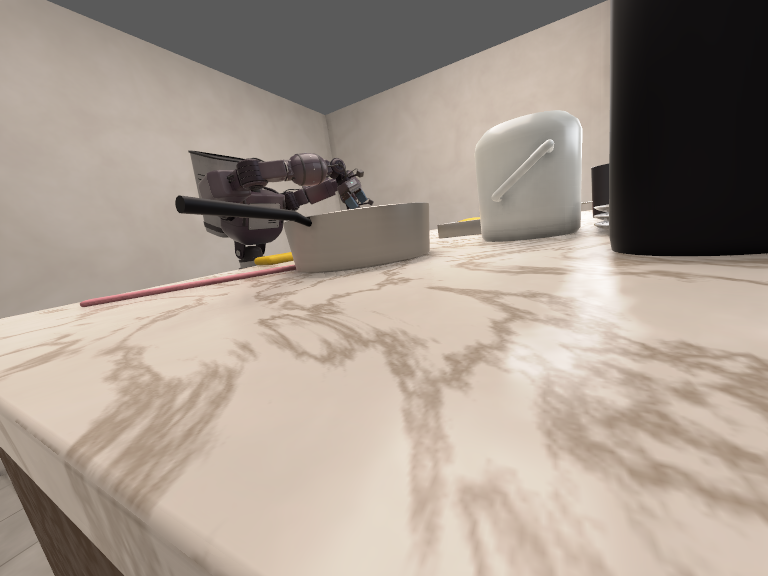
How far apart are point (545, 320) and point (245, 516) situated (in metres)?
0.17

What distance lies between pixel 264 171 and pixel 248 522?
3.986ft

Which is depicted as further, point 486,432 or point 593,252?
point 593,252

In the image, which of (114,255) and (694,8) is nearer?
(694,8)

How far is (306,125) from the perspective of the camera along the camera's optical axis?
3.36 m

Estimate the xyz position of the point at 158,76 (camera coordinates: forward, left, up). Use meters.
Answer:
(2.074, 1.600, 1.501)

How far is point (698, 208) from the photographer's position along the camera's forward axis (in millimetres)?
275

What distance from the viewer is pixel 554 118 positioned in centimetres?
59.4

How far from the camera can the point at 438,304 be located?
24.6 centimetres

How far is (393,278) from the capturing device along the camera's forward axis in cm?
40.3

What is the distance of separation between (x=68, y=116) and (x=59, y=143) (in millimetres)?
175

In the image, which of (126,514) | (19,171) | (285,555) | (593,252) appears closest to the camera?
(285,555)

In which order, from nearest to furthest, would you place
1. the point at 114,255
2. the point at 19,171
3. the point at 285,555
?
the point at 285,555, the point at 19,171, the point at 114,255

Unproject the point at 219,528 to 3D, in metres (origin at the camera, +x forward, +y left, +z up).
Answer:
(0.074, 0.042, -0.061)

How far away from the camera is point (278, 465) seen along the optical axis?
0.304ft

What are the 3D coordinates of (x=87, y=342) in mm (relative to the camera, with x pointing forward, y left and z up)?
(288, 292, -54)

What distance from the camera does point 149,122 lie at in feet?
6.63

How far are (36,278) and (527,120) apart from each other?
236.5 centimetres

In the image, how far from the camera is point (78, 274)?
1.70 meters

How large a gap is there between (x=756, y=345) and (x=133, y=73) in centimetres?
296.1

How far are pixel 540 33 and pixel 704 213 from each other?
10.619 feet

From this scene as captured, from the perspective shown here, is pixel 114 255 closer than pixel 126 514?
No

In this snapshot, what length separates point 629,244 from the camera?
1.103 ft
